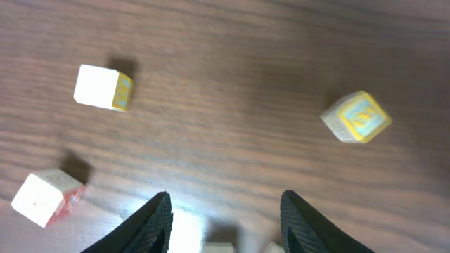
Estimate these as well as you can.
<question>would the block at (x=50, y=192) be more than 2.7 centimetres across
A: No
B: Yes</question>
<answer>B</answer>
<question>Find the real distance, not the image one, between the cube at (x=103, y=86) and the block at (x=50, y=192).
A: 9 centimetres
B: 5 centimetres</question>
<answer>A</answer>
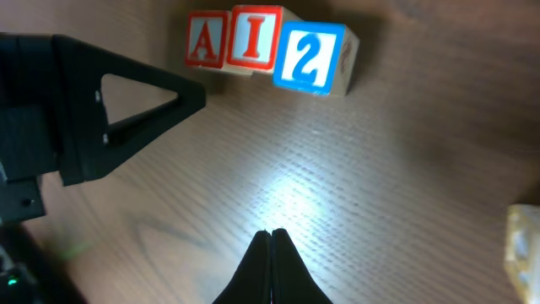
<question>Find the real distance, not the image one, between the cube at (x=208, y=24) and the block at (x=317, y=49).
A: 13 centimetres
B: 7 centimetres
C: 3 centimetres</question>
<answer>B</answer>
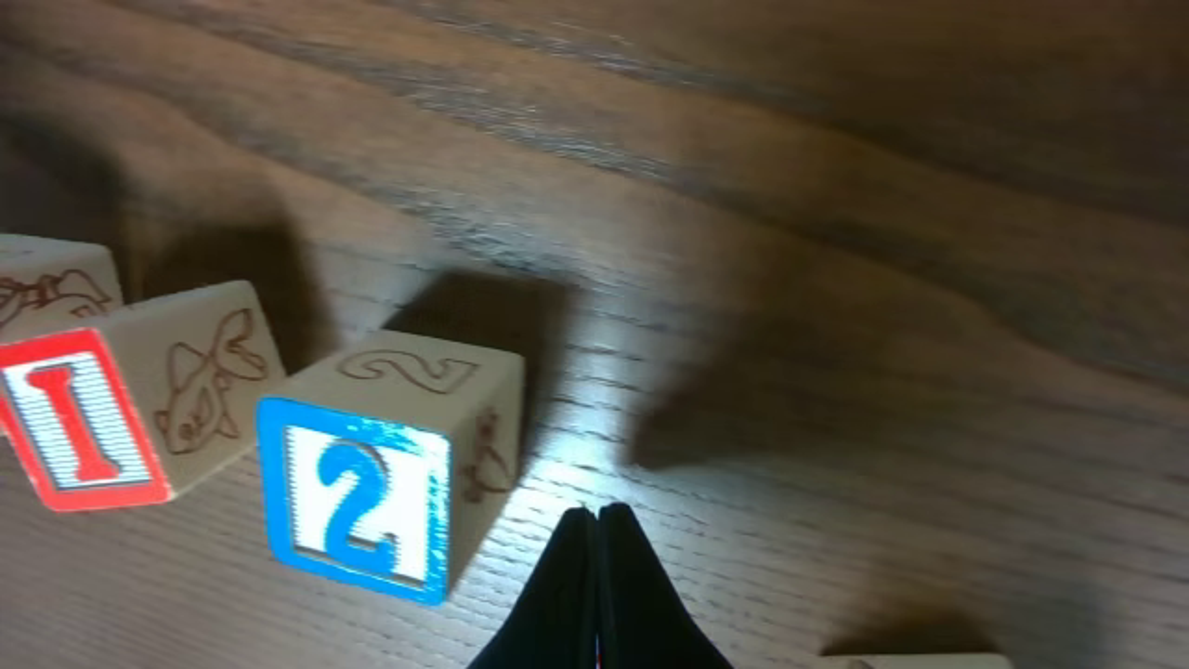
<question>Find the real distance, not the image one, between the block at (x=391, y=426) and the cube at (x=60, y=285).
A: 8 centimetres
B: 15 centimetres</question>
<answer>A</answer>
